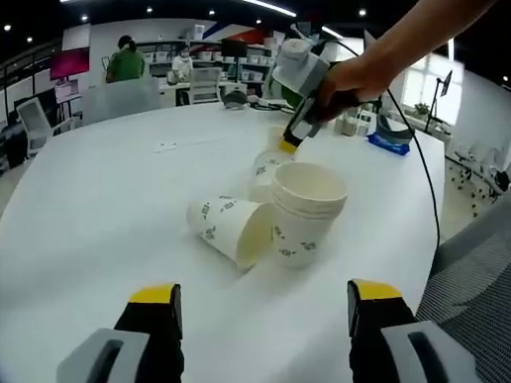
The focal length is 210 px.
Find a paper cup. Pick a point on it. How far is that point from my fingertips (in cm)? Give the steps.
Where the fingertips would meet: pixel (258, 268), depth: about 12.4 cm
Paper cup: pixel (234, 225), depth: about 19.8 cm
Ahead = object depth - fingertip depth = 19.8 - 12.4 = 7.4 cm
Right of the fingertips: about -2.4 cm
Down from the fingertips: about -1.4 cm
Distance = sqrt(ahead^2 + right^2 + down^2) = sqrt(7.4^2 + (-2.4)^2 + (-1.4)^2) = 7.9 cm
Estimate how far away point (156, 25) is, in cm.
342.0
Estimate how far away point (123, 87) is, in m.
0.810
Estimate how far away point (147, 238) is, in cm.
23.7
